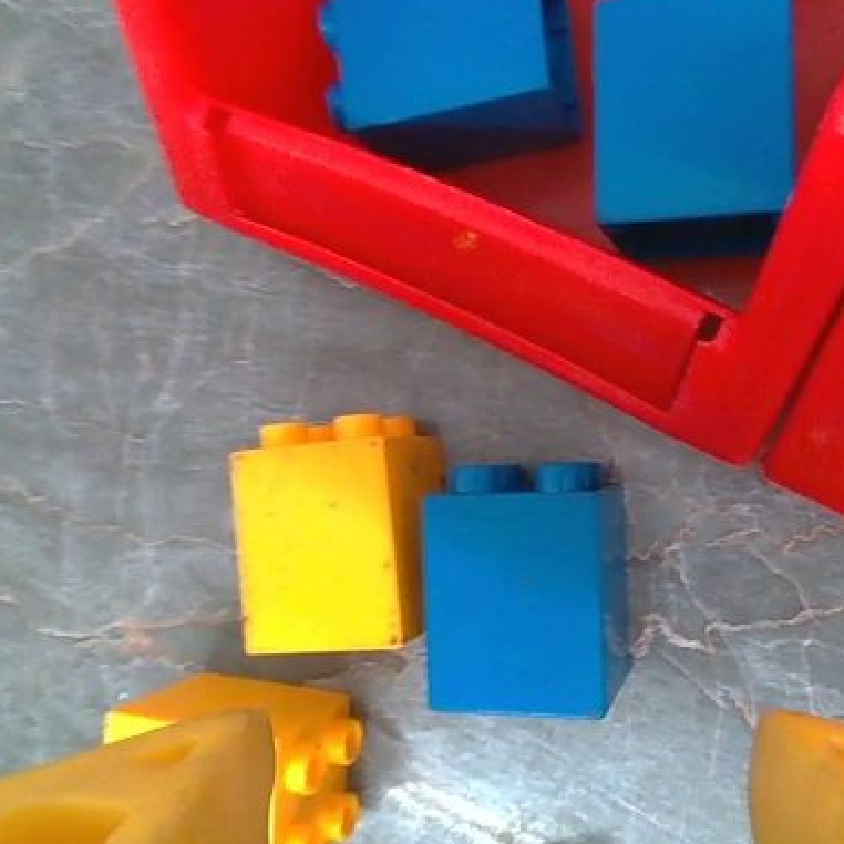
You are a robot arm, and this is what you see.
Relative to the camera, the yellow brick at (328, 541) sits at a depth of 15.8 cm.
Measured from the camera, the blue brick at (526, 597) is 14.9 cm away.
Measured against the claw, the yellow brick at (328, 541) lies left.
